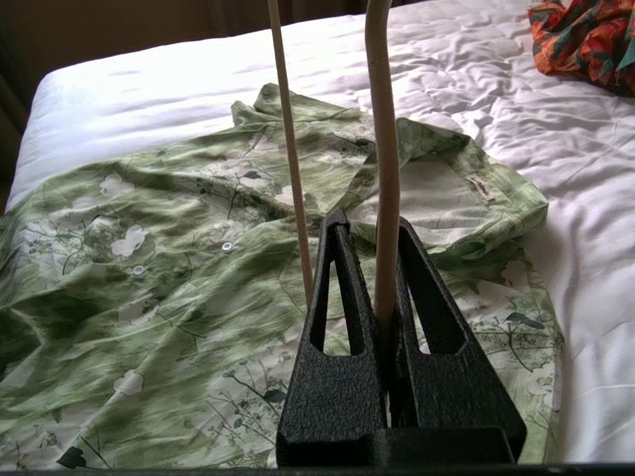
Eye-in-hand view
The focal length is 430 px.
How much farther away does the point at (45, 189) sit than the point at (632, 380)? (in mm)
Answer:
How much farther the point at (45, 189) is than the point at (632, 380) from the camera: 216 millimetres.
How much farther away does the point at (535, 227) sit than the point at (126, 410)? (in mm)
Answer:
How much farther the point at (535, 227) is than the point at (126, 410) from the camera: 97 millimetres.
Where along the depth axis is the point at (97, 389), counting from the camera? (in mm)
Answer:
The point at (97, 389) has a depth from the camera of 390 millimetres.
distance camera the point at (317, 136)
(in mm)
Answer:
The picture puts the point at (317, 136) at a depth of 644 millimetres.
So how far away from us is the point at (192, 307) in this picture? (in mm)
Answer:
The z-distance from the camera to the point at (192, 307) is 433 millimetres.
